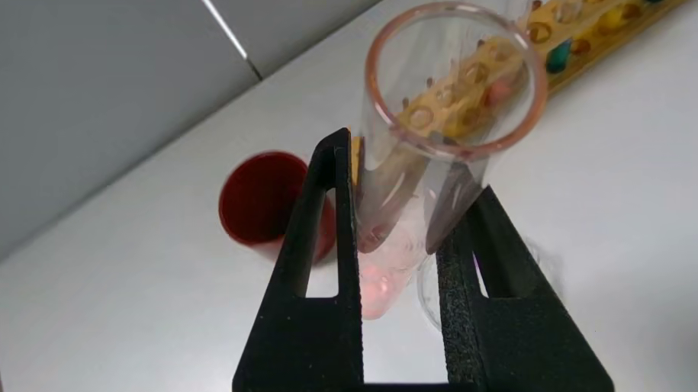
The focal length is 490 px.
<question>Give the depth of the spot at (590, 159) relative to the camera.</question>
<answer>42.8 cm</answer>
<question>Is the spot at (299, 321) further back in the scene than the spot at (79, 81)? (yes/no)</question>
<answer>no</answer>
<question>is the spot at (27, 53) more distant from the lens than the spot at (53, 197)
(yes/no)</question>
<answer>no</answer>
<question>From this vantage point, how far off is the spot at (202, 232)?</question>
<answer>50.5 cm</answer>
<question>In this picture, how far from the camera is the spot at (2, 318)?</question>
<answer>53.9 cm</answer>
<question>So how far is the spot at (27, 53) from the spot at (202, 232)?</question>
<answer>22.3 cm</answer>
